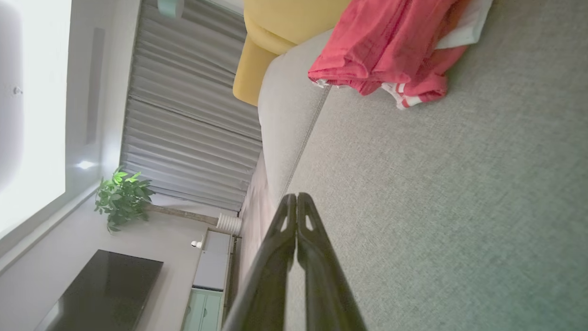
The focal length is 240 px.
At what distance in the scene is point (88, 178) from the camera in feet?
11.061

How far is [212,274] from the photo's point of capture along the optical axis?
250.8cm

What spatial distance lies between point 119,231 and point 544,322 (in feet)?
12.561

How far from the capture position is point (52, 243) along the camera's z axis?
245.9cm

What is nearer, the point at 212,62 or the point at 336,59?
the point at 336,59

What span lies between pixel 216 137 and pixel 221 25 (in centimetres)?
158.2

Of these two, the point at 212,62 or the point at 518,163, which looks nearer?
the point at 518,163

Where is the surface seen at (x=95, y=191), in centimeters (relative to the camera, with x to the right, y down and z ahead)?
(-295.6, 38.5, 341.2)

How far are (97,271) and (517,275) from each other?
3247 millimetres

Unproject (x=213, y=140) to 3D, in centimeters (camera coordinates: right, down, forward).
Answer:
(-130.0, -39.6, 385.9)

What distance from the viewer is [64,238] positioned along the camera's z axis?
256.8 centimetres

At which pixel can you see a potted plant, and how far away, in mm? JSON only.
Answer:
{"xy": [122, 199], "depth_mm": 2988}

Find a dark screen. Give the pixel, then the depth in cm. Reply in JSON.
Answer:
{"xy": [103, 292], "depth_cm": 214.3}

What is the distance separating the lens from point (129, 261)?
2.560 meters

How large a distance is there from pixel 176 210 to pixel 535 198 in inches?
154.07

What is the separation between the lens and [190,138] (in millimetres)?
3789

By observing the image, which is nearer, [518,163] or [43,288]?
[518,163]

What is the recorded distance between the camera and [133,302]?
7.160ft

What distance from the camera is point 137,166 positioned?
12.460 ft
